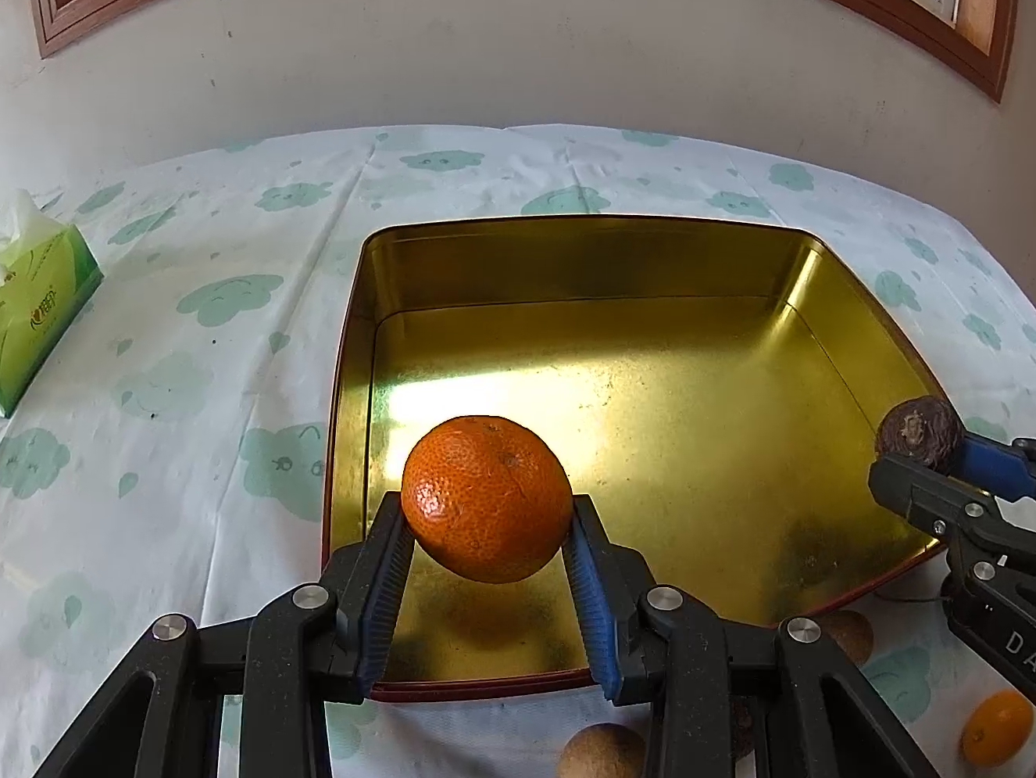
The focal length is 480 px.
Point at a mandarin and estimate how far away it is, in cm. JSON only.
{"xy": [484, 492], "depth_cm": 9.8}
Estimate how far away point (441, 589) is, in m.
0.14
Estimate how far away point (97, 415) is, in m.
0.19
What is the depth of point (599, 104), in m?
0.50
